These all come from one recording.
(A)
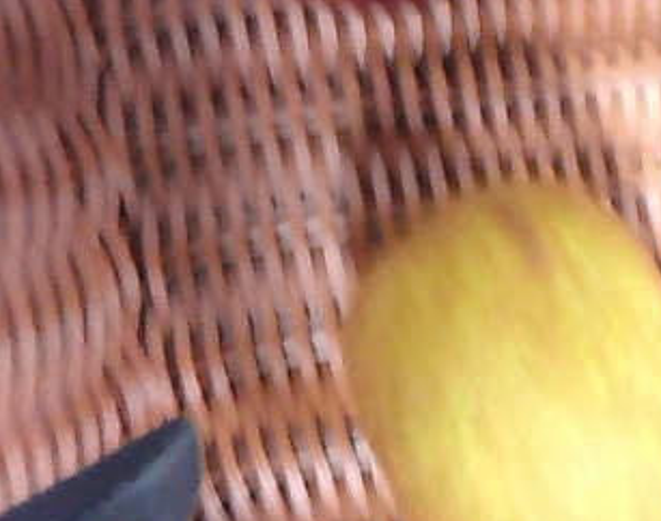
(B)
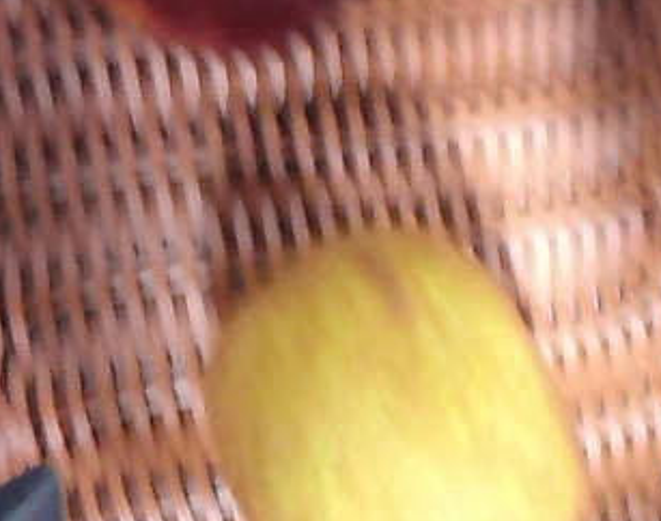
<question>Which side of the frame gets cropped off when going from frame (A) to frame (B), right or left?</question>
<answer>Left</answer>
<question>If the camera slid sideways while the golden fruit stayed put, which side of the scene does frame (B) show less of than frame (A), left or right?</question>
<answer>Left</answer>
